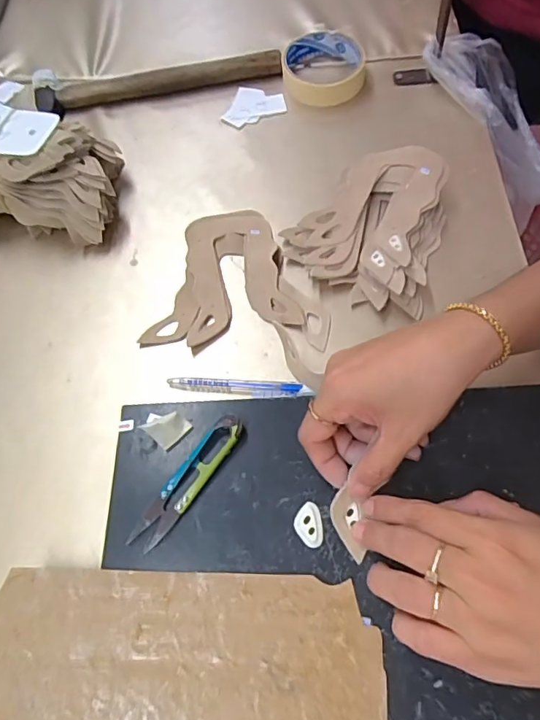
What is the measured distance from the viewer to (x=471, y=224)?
424 millimetres

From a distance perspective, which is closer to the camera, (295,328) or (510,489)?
(510,489)

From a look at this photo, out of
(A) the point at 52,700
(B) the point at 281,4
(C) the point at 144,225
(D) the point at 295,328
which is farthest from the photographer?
(B) the point at 281,4

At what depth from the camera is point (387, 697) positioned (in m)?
0.27

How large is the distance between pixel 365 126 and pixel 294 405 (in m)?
0.31

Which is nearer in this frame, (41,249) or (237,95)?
(41,249)

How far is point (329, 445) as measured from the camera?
304 millimetres

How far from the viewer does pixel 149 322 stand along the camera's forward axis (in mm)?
408

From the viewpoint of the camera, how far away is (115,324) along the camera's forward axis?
412 mm

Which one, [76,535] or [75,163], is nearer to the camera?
[76,535]

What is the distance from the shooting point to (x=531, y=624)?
0.23 metres

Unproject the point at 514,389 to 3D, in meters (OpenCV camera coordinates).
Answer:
(0.172, 0.021, 0.335)

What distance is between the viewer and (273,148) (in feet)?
1.59

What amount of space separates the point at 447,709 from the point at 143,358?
0.986 feet

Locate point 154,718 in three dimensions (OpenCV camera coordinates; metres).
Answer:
(-0.059, 0.188, 0.273)

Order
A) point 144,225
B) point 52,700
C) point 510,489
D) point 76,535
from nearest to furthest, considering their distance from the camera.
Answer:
point 52,700 → point 510,489 → point 76,535 → point 144,225

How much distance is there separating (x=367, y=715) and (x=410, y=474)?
0.437 ft

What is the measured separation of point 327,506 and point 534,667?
135mm

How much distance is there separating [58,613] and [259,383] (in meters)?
0.18

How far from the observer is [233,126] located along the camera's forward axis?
49.6 centimetres

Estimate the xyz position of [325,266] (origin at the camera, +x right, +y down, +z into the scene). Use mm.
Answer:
(46, -77, 404)

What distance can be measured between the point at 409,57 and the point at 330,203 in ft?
0.76

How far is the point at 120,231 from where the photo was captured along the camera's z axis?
1.500 feet
